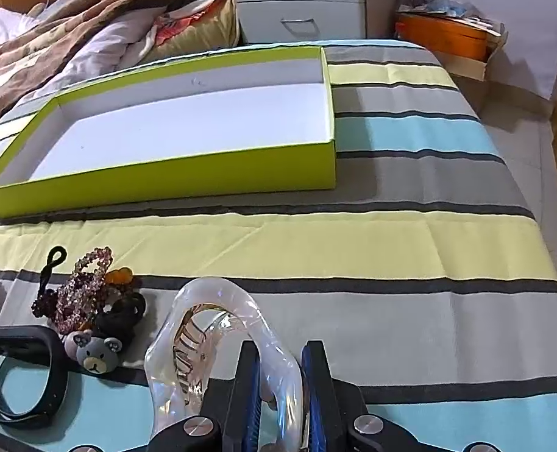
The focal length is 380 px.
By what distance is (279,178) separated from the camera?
0.214 meters

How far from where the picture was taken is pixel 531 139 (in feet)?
3.392

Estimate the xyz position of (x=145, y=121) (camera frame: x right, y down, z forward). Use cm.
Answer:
(-11.5, -9.3, 30.5)

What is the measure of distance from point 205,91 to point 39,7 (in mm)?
2130

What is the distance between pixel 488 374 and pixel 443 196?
0.350ft

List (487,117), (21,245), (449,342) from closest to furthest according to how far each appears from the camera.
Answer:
1. (449,342)
2. (21,245)
3. (487,117)

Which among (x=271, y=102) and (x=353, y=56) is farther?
(x=353, y=56)

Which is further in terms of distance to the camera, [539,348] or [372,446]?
[539,348]

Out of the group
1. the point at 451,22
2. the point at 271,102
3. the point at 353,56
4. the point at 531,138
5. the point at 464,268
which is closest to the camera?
the point at 464,268

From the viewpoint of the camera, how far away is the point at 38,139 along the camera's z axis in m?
0.308

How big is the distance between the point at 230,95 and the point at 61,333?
23.6 cm

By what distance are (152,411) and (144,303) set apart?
0.053m

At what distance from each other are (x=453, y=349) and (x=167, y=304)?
13.5cm

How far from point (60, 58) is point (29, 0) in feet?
4.732

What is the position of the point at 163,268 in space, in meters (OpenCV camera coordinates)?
(-0.061, 0.022, 0.192)

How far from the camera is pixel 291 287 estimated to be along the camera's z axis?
0.174 meters

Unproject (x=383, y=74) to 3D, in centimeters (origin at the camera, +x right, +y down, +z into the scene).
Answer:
(9.6, -14.1, 31.7)

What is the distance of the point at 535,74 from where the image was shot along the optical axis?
1.061 m

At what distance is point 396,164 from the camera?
22.6 centimetres

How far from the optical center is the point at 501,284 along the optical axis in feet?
0.519

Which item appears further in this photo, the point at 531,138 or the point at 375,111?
the point at 531,138

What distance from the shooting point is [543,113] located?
1.122 meters

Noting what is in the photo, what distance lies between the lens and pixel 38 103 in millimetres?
424
